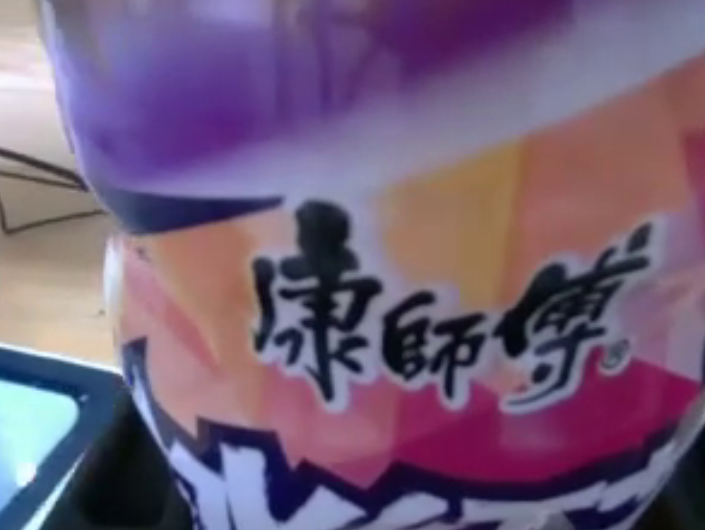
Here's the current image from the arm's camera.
(1) How much further away from here is point [111, 497] than point [198, 244]? [centimeters] Tell me briefly.
Solution: Point [111, 497] is farther by 2.7 cm.
(2) Tell me how far into the scene point [569, 466] sits, measured from the camera. [centimeters] Tell me briefly.
Solution: Around 6.5 cm.
(3) Measure point [386, 519] to point [569, 466], straight line. [centimeters] Tell me briefly.
Solution: Close to 1.6 cm.
(4) Estimate depth: point [318, 432]. [centimeters] Tell me briefly.
Solution: About 6.2 cm.
